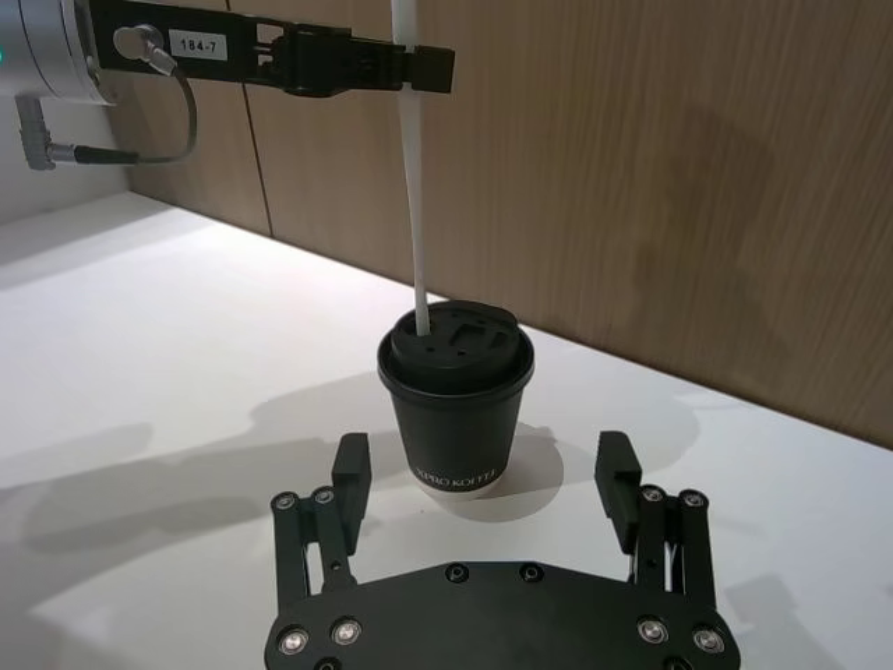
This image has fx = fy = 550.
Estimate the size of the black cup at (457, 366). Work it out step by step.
Real size ~ 11.4 cm
Edge pixels: (437, 303), (495, 481)
Size in pixels = sqrt((495 - 437)**2 + (481 - 303)**2) = 187 px
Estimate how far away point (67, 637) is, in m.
0.275
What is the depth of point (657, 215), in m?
0.398
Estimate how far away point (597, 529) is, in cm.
32.3
